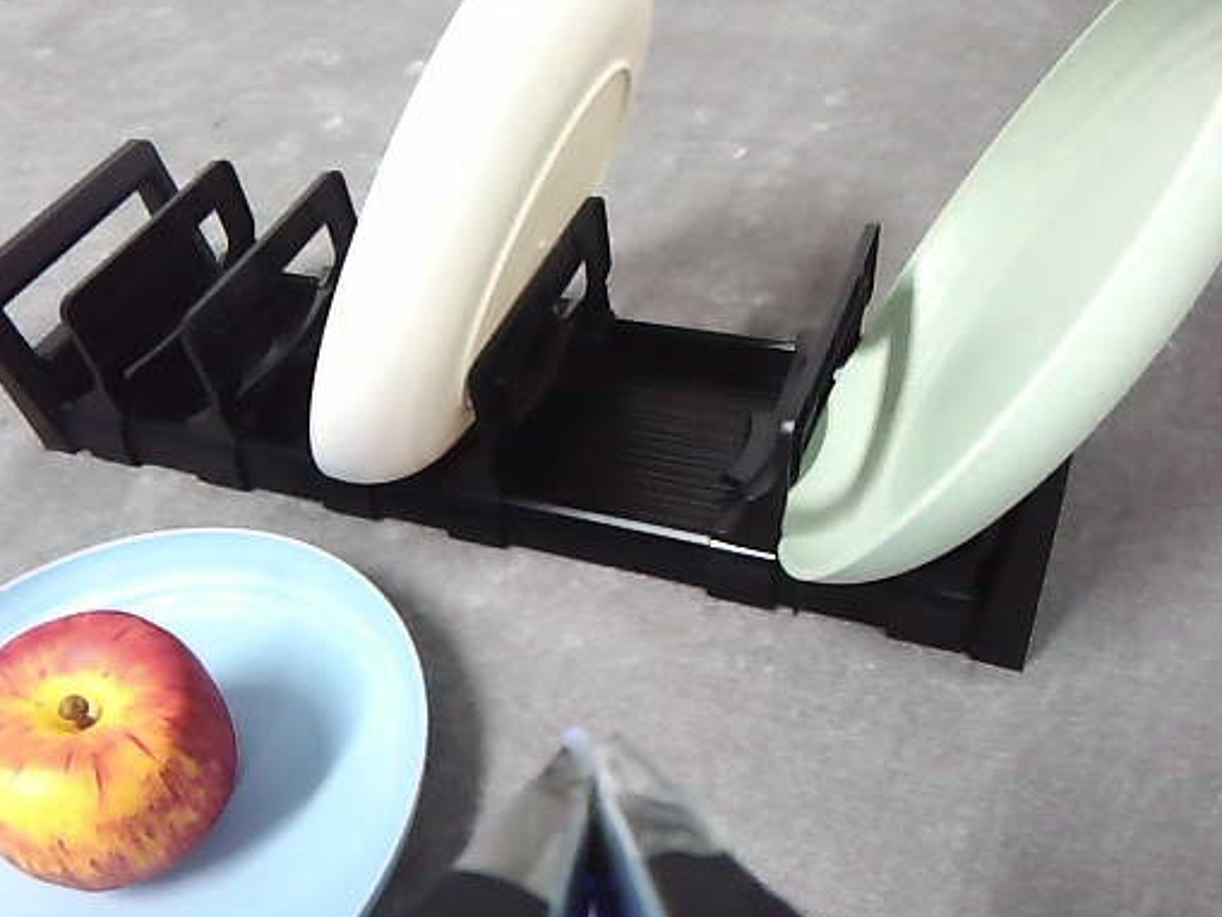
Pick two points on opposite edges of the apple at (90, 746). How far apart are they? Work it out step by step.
Physical size ≈ 7.6 cm
Opposite edges: (15, 637), (172, 864)
Size in the image = sqrt((172 - 15)^2 + (864 - 637)^2) = 276 px
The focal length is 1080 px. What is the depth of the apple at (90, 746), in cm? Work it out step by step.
Distance from the camera = focal length * physical size / size in the image = 1080 * 7.6 / 276 = 29.7 cm
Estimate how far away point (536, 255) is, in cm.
35.6
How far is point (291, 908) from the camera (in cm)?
30.8
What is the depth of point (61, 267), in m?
0.560
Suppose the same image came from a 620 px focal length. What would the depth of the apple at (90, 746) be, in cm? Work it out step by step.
Distance from the camera = focal length * physical size / size in the image = 620 * 7.6 / 276 = 17.1 cm
